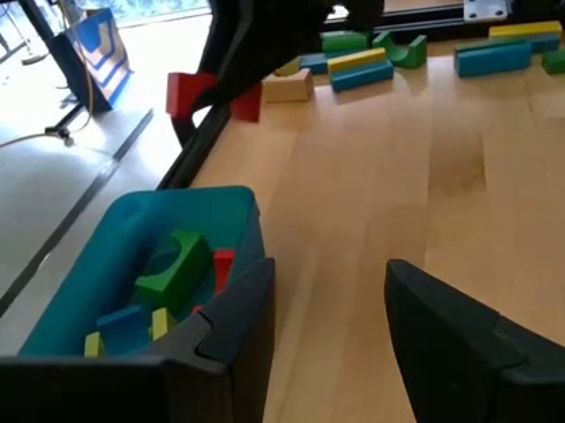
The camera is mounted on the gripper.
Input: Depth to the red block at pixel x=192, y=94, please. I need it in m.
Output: 0.282
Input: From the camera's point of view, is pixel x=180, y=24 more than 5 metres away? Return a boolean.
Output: False
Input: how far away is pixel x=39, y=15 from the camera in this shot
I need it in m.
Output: 2.535
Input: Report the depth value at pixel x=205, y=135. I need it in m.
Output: 0.506
